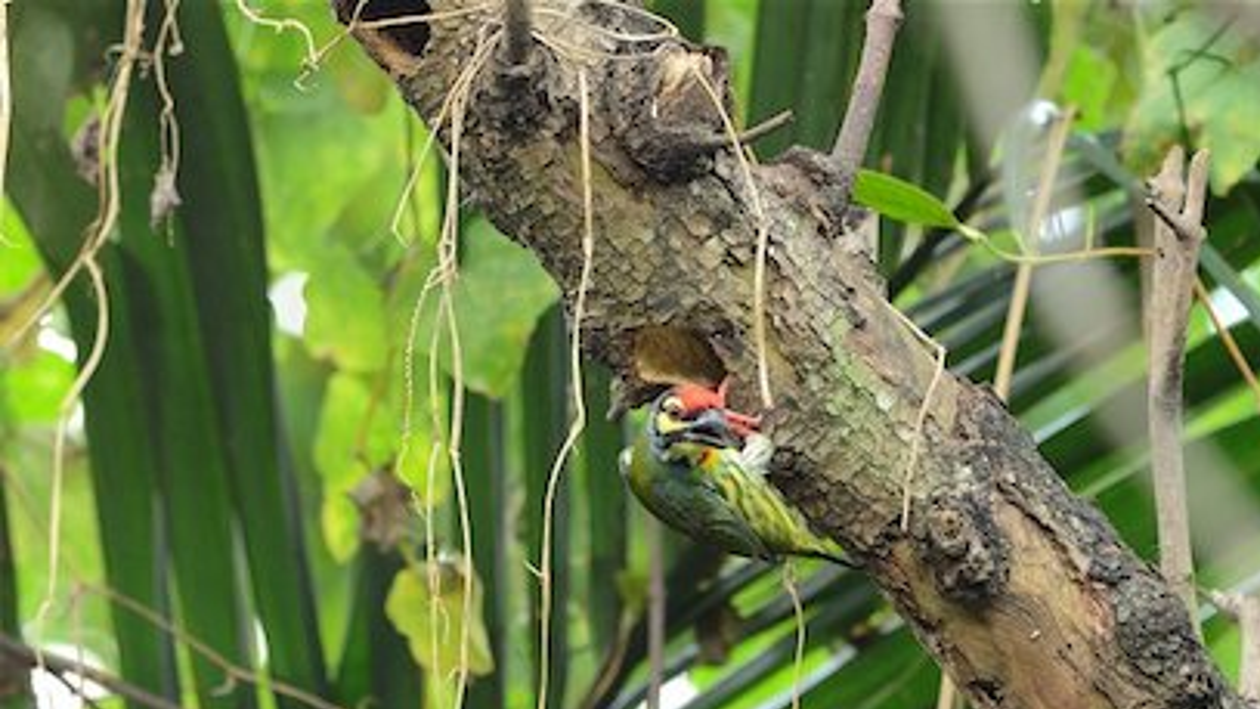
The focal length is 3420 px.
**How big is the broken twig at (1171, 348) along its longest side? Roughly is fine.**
23 centimeters

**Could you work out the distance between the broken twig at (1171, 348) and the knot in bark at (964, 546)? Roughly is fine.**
19 centimeters

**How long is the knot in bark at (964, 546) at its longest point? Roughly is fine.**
6 centimeters

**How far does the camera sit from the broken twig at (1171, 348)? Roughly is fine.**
179 centimeters

